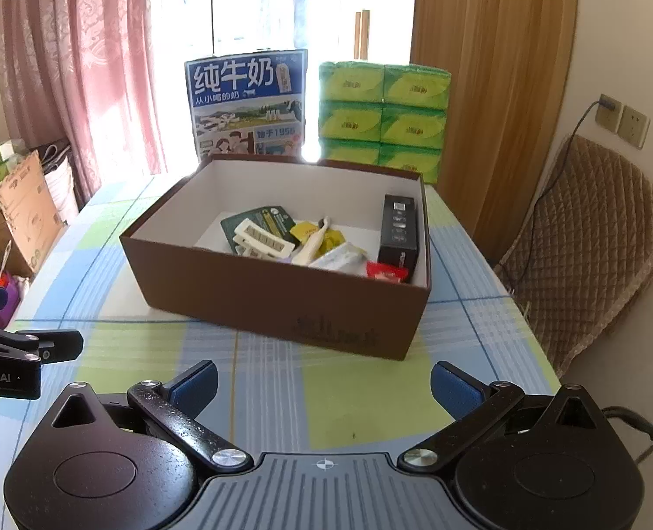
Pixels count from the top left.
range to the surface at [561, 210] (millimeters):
720
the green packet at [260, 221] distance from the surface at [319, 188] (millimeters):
107
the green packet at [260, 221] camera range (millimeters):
499
